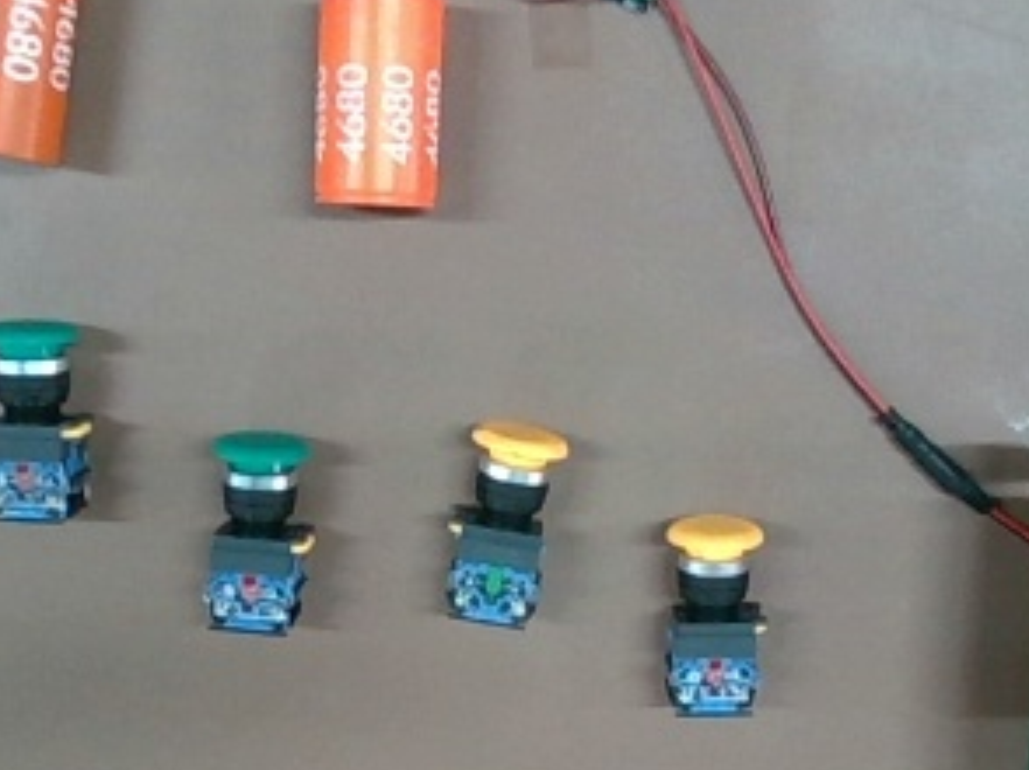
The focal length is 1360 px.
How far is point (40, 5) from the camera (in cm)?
49.7
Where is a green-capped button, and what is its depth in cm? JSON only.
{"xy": [22, 337], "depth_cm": 52.5}
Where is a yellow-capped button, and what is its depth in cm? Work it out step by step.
Pixel: (705, 537)
Opposite edges: (666, 539), (764, 539)
Size in the image = 764 - 666 = 98 px
Actual size: about 3.9 cm
Distance from the camera = focal length * actual size / size in the image = 1360 * 3.9 / 98 = 54.1 cm
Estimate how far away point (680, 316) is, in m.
0.552
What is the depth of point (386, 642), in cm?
57.5
